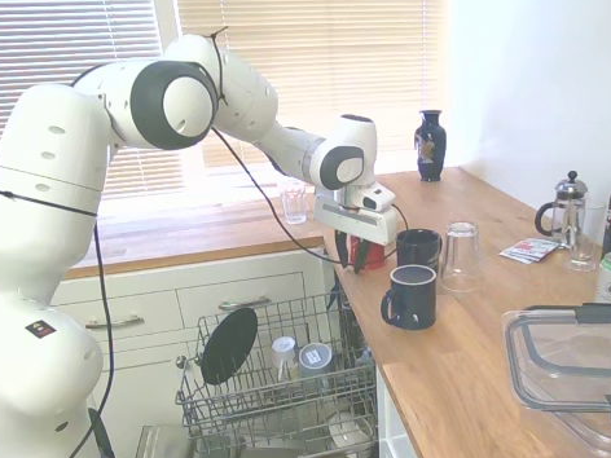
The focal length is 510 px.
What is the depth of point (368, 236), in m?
1.078
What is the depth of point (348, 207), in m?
1.065
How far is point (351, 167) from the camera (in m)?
0.957
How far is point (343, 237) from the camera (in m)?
1.131
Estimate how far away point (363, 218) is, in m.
1.071
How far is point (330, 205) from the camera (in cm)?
111.0
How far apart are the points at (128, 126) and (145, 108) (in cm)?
4.6
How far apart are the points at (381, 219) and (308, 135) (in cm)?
22.0
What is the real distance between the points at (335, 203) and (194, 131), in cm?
51.8
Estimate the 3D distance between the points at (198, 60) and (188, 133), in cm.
12.9
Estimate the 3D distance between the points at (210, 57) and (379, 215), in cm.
47.1
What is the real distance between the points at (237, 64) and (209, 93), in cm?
11.9
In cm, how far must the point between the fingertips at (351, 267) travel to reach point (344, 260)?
2.2
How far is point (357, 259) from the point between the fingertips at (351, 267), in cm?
4.2
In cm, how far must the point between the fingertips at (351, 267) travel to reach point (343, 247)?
5.3
